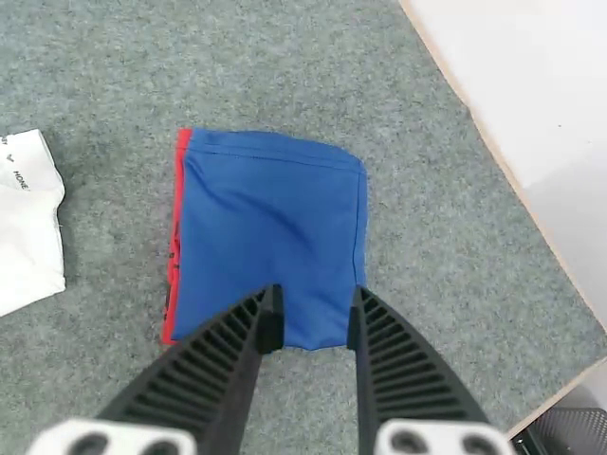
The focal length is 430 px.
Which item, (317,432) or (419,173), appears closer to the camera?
(317,432)

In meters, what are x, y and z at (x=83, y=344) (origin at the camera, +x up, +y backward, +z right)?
(-0.082, -0.303, -0.162)

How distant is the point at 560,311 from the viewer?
434mm

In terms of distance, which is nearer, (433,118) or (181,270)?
(181,270)

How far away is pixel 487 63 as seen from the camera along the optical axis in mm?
458

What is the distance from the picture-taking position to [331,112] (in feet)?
1.408

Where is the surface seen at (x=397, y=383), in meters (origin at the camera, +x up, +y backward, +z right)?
(-0.033, -0.092, 0.018)

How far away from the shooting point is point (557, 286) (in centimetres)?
44.3

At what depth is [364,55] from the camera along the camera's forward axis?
0.465 m

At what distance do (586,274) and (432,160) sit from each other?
200mm

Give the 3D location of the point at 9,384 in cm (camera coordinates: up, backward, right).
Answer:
(-10.4, -28.3, -20.2)

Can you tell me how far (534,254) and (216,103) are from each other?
0.354 metres

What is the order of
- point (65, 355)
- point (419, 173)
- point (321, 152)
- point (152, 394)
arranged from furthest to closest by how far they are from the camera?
point (419, 173)
point (321, 152)
point (65, 355)
point (152, 394)

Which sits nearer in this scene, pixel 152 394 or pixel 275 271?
pixel 152 394

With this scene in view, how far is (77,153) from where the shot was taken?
1.128 feet

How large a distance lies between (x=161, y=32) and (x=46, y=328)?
277 mm

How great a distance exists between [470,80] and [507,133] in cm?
7.3

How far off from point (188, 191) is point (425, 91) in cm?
29.0

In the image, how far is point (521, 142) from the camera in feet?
1.501

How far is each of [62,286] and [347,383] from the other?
22.8 cm

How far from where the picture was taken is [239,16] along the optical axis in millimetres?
433

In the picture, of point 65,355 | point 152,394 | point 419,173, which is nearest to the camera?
point 152,394

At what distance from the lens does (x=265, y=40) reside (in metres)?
0.433
